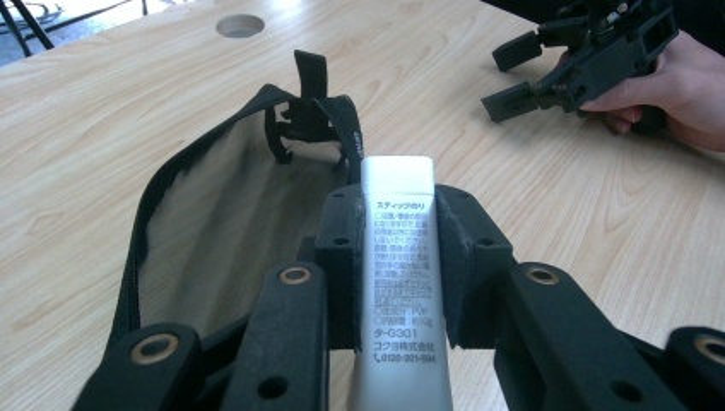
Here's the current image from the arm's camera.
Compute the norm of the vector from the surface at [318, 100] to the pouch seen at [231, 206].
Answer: 9 cm
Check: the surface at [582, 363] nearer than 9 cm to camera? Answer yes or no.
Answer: yes
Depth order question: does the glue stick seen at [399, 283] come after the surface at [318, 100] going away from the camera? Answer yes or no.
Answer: no
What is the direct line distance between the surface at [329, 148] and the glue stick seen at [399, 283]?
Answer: 21 cm
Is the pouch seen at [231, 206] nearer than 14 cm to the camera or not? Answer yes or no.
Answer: no
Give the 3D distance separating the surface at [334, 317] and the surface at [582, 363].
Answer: 5 cm
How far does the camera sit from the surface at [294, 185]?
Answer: 26 cm
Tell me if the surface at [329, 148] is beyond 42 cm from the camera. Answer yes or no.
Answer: no
